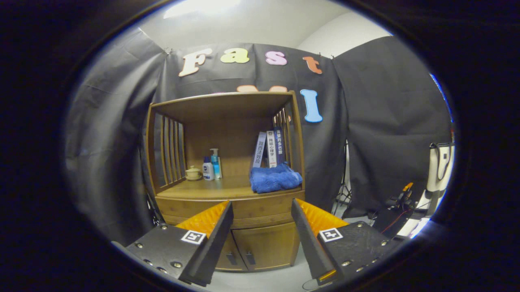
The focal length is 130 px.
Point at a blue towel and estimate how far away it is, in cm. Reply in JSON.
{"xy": [275, 179], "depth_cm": 41.0}
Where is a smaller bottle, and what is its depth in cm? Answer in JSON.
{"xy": [208, 172], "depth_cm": 62.6}
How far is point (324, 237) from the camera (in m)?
0.061
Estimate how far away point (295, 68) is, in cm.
95.0
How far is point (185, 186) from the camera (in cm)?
50.9
